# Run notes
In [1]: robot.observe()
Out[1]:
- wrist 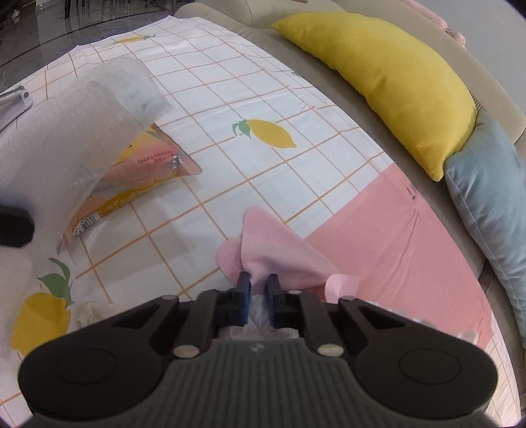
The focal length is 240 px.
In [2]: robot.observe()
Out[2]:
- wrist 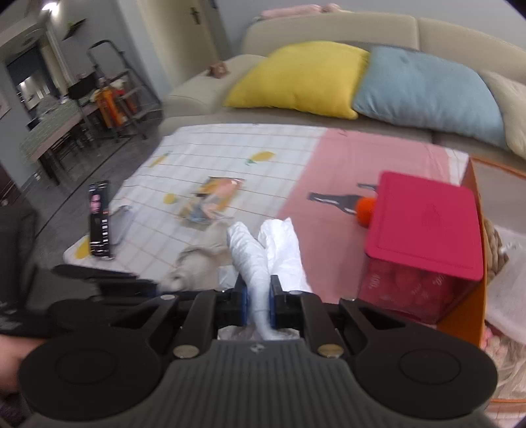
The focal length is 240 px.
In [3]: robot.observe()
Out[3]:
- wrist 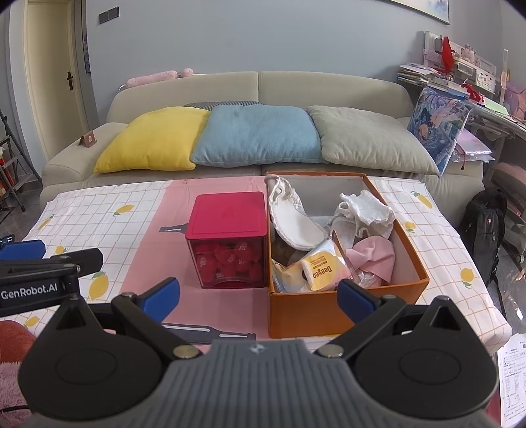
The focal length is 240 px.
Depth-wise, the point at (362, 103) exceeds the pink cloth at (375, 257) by 0.917 meters.
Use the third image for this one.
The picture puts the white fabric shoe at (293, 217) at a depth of 0.450 meters.
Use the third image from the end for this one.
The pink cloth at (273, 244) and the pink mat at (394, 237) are 0.150 meters apart.
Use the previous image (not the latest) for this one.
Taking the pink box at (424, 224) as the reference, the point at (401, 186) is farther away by 0.036 meters.
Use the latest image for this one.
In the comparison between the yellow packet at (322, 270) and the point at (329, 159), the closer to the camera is the yellow packet at (322, 270).
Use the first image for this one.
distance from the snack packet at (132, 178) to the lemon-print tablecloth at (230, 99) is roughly 0.176 meters
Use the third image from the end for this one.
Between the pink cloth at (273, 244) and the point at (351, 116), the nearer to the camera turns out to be the pink cloth at (273, 244).
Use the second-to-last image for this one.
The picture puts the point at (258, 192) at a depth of 0.474 meters.
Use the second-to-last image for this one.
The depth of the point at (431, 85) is 0.440 meters.
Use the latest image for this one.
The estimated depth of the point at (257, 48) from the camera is 1.287 meters.
